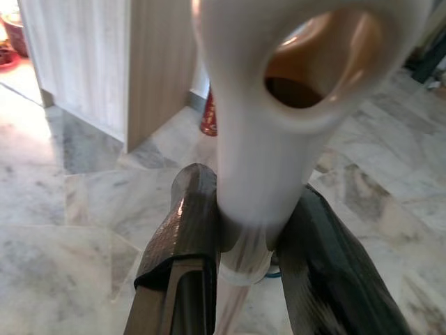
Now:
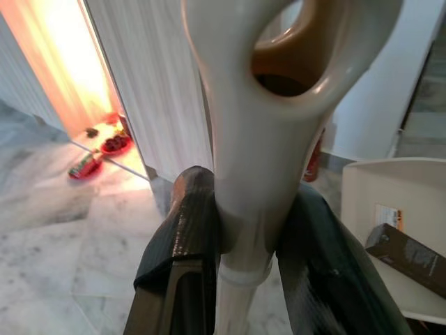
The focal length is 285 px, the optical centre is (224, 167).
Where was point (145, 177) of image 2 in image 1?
[39, 103]
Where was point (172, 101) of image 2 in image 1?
[92, 20]
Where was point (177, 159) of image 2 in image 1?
[86, 88]
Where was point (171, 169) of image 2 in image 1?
[76, 99]
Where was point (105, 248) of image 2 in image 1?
out of view
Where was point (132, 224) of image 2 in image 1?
[21, 151]
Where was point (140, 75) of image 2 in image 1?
out of view
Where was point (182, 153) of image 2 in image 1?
[94, 83]
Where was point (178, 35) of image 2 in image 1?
out of view
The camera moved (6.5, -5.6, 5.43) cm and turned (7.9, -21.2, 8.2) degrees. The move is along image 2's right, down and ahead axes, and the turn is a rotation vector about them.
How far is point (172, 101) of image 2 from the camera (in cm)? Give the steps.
In image 1: (92, 20)
Lens distortion: small
Corrected for the turn = (92, 20) rotated by (-7.9, 21.2, -8.2) degrees = (195, 88)
Shift in x = 195 − 172 = 23 px
Pixels from centre = 195 − 224 = -29 px
Depth = (focal length × move right − pixels from centre × move ahead) ÷ shift = (285 × 6.5 − (-29) × 5.43) ÷ 23 = (1852.5 − (-157.47)) ÷ 23 = 2009.97 ÷ 23 = 87.4 cm
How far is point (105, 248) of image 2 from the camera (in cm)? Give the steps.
In image 1: out of view, so can't triangulate
Depth by eye ≈ 104.8 cm
